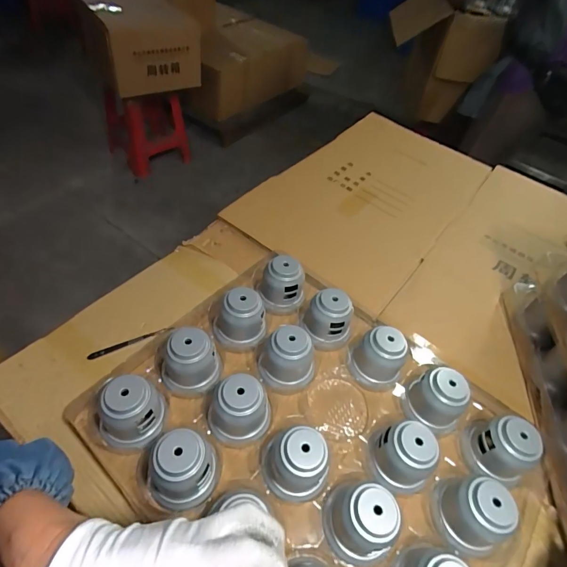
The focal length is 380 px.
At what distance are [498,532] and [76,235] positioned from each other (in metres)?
1.939

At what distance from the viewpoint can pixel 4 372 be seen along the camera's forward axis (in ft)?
1.863

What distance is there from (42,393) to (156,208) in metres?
1.656

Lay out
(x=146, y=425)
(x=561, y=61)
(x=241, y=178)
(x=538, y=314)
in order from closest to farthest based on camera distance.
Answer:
(x=146, y=425) < (x=538, y=314) < (x=561, y=61) < (x=241, y=178)

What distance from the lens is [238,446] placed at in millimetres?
531

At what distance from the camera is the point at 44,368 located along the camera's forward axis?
0.584m

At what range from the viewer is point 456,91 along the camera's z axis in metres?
1.706

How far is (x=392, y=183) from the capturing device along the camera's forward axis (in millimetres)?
982

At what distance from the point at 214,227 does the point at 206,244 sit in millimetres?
50

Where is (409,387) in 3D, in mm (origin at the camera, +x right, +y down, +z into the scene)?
(205, 169, 617)

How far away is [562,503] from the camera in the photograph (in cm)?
53.1

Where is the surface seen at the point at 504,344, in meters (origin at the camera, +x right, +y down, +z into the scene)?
(0.419, 0.115, 0.717)

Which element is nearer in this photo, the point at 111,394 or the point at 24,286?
the point at 111,394

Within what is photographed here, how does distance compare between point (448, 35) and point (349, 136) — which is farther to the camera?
point (448, 35)

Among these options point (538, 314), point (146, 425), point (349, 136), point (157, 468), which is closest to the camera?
point (157, 468)

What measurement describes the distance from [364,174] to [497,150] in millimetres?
1031

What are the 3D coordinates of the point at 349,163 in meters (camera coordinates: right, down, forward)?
(0.175, -0.317, 1.001)

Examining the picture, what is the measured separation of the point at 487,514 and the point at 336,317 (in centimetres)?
31.3

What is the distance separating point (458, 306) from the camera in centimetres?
76.1

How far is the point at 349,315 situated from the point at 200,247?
338 millimetres

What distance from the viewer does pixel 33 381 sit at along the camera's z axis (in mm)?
569

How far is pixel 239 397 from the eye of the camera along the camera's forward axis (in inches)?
19.44

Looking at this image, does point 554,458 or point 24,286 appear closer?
point 554,458
